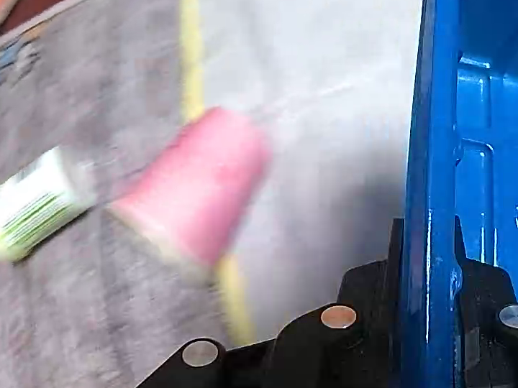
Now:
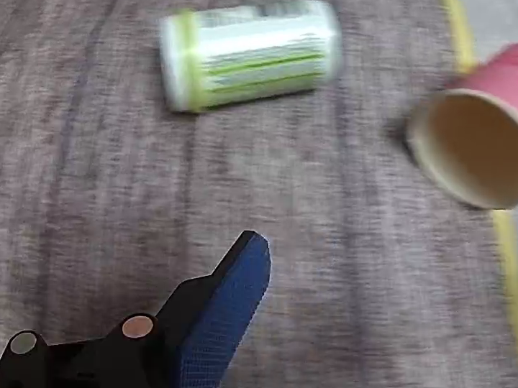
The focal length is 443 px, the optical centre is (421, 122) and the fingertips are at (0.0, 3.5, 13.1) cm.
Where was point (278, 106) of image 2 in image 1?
[71, 231]
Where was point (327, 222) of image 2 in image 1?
[101, 320]
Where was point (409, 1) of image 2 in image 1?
[158, 92]
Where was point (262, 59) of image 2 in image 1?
[26, 214]
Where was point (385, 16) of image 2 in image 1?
[136, 118]
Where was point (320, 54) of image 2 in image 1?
[58, 193]
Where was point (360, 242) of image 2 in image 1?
[121, 332]
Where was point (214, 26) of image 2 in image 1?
out of view
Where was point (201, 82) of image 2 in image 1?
[5, 241]
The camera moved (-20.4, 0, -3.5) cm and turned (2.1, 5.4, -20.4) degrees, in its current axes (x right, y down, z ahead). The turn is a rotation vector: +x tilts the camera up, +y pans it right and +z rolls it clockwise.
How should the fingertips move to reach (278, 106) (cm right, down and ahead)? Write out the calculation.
Match in image 1: (71, 231)
Lens distortion: too large to triangulate
Estimated depth ≈ 24.1 cm
Right of the camera ≈ -8.1 cm
Down from the camera ≈ -0.9 cm
From the fingertips = (right, down, depth) − fingertips = (-8.1, -0.9, 24.1) − (0.0, 3.5, 13.1) = (-8.1, -4.4, 11.0) cm
Between the fingers? no
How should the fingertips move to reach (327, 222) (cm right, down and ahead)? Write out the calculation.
Match in image 1: (101, 320)
Lens distortion: too large to triangulate
Estimated depth ≈ 21.4 cm
Right of the camera ≈ -4.7 cm
Down from the camera ≈ 5.0 cm
From the fingertips = (right, down, depth) − fingertips = (-4.7, 5.0, 21.4) − (0.0, 3.5, 13.1) = (-4.7, 1.5, 8.3) cm
Between the fingers? no
